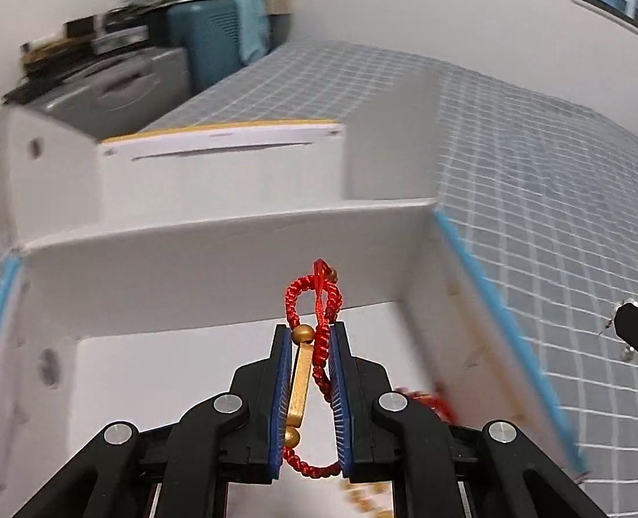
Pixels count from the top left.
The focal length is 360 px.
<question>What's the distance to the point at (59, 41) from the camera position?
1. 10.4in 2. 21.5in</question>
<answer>2. 21.5in</answer>
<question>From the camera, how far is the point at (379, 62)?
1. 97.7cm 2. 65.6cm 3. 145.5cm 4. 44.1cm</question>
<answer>1. 97.7cm</answer>
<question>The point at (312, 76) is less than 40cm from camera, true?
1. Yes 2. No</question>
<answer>2. No</answer>
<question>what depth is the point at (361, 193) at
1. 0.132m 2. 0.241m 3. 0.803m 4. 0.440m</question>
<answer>4. 0.440m</answer>
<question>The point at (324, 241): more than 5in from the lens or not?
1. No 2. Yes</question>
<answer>2. Yes</answer>
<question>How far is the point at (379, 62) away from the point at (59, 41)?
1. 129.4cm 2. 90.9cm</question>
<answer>2. 90.9cm</answer>
